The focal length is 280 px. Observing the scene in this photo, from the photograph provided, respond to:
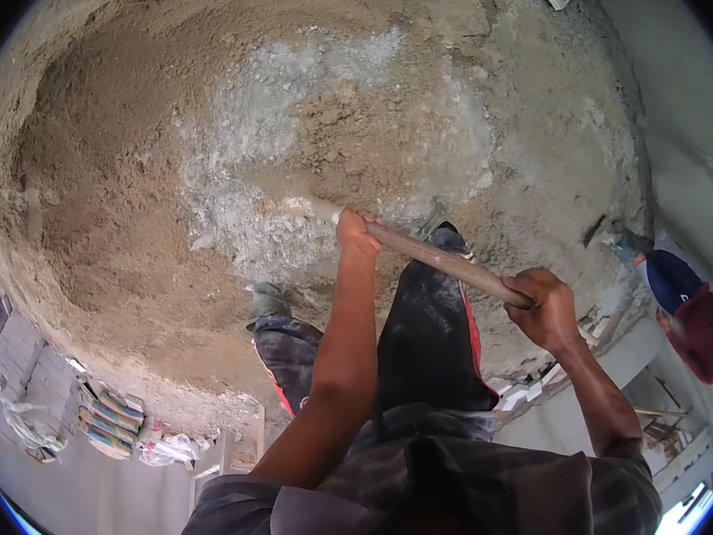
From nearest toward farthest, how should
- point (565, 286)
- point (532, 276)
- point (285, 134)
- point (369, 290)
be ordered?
1. point (565, 286)
2. point (532, 276)
3. point (369, 290)
4. point (285, 134)

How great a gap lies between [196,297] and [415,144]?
1045 millimetres

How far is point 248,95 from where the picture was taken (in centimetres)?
61.3

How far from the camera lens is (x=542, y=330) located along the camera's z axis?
0.926 ft

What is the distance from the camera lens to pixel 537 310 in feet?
0.955

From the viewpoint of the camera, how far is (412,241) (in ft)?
1.463

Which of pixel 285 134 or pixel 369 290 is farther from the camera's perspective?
pixel 285 134

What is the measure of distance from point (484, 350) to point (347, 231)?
61.39 inches

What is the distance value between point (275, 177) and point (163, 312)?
0.916m

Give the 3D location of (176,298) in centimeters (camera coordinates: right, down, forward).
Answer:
(-79.8, 13.4, 102.3)

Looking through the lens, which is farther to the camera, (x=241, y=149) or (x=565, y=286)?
(x=241, y=149)

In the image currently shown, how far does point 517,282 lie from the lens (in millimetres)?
330

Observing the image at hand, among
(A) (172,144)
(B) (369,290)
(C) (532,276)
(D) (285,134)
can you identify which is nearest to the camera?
(C) (532,276)

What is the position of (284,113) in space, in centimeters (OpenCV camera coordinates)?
(-18.3, -39.3, 60.4)

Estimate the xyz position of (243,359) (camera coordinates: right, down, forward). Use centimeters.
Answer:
(-63.1, 51.2, 138.3)

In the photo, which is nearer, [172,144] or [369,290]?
[369,290]

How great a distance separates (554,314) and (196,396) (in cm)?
221.5

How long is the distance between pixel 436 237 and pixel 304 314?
65.3cm

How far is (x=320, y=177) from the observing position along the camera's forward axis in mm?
617

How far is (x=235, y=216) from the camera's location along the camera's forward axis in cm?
78.4

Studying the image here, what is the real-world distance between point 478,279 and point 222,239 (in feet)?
2.538

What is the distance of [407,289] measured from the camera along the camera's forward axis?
2.111ft

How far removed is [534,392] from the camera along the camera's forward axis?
2026mm
